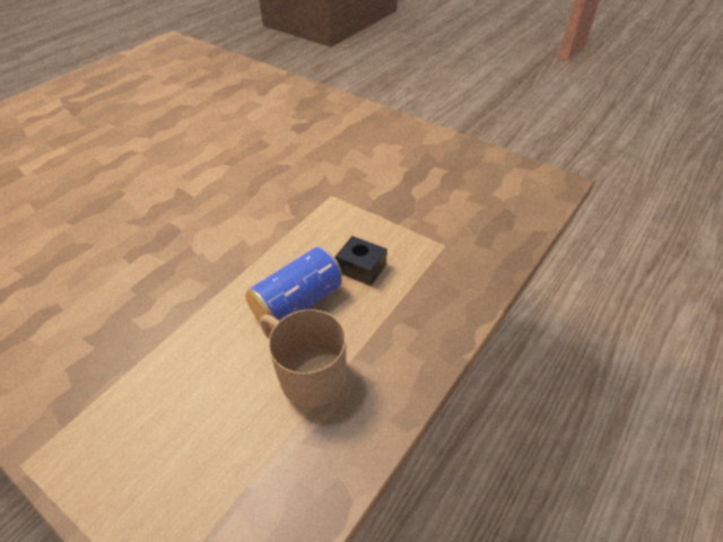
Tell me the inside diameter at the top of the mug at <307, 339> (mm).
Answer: 85
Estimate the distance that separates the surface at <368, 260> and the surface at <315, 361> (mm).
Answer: 169
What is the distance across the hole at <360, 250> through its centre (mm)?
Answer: 25
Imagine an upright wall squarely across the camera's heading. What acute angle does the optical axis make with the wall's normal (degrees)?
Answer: 47
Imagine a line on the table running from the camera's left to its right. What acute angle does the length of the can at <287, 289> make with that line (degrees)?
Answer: 43
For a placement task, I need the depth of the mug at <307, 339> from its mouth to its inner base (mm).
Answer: 73
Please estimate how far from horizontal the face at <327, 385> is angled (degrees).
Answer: 88
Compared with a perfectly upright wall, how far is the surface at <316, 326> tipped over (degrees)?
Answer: 1
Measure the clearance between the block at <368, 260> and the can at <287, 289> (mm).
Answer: 17
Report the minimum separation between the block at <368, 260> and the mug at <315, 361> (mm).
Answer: 124
